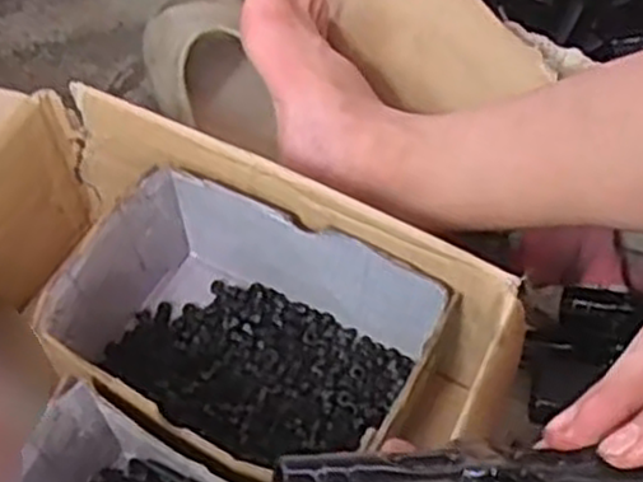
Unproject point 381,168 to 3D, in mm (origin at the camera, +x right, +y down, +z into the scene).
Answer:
(39, -47, 595)

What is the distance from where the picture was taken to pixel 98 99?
59.1 centimetres

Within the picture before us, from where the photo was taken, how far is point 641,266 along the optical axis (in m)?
0.66

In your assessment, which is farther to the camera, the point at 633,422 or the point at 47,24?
the point at 47,24

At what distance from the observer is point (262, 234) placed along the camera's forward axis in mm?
593

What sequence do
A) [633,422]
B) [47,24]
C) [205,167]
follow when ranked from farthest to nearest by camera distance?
[47,24]
[205,167]
[633,422]

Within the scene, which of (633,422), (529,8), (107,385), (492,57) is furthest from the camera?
(529,8)

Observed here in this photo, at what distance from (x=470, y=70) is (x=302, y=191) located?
0.586 feet

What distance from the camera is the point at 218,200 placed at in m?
0.59

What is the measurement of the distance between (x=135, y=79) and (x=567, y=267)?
389 mm

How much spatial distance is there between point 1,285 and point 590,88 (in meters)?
0.39

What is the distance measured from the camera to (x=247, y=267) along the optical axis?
25.16 inches

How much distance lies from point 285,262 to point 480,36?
21.3 centimetres

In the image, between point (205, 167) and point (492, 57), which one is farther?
point (492, 57)

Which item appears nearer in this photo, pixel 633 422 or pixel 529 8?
pixel 633 422

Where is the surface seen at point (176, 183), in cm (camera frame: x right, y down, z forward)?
(-9.4, -3.7, 59.9)

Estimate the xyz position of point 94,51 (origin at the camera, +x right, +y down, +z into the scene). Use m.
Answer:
(-0.201, -0.168, 0.818)

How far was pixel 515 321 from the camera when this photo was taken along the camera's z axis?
49.4cm

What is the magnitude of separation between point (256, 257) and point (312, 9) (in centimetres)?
19.3

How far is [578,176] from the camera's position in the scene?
21.49 inches

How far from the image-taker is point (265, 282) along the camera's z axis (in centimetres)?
64.0

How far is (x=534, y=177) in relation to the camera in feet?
1.82

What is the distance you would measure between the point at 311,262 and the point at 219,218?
68mm
